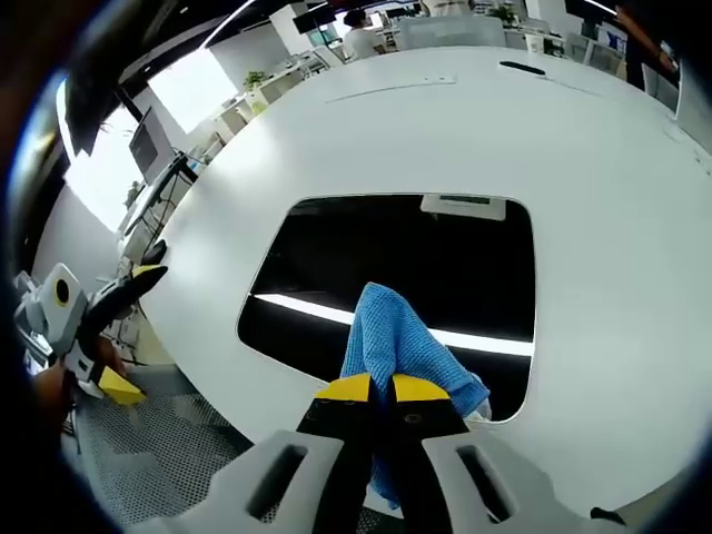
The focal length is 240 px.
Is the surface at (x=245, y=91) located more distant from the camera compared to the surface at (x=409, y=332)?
Yep.

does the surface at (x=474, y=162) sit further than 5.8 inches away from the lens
Yep.

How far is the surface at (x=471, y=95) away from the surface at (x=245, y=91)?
Around 175.9 inches.

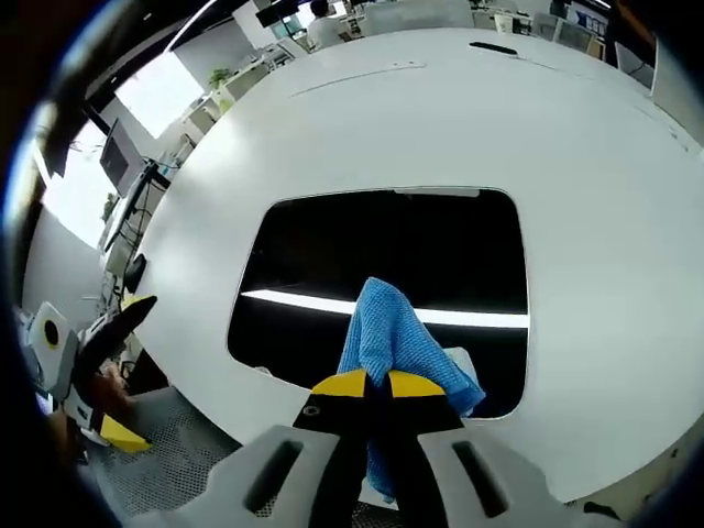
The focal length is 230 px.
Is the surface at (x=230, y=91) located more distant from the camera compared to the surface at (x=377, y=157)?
Yep.

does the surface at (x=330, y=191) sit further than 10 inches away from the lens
Nope.

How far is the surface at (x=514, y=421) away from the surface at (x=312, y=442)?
Around 4.6 inches.

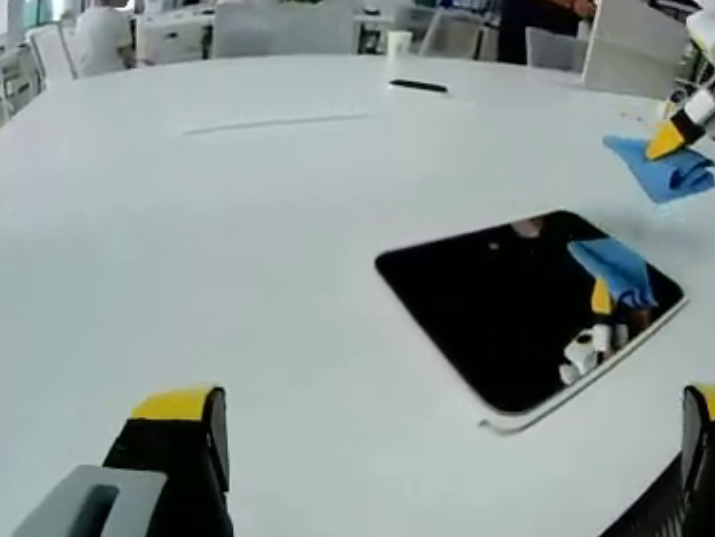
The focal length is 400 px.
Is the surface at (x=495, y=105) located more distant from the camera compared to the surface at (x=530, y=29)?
Nope.

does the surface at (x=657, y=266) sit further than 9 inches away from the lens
Yep.

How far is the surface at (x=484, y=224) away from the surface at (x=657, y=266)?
Around 7.5 inches.

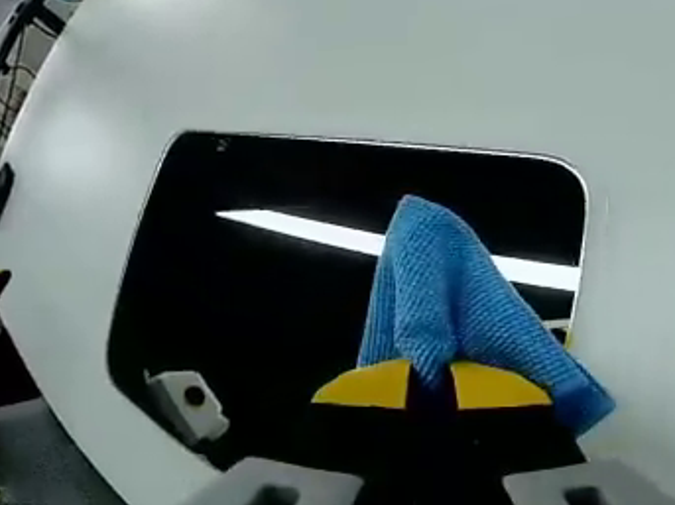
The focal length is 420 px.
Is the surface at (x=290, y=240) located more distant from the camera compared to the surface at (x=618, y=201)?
Yep.

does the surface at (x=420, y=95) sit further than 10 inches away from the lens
Nope.

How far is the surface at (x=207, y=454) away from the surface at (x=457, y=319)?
Around 5.4 inches.

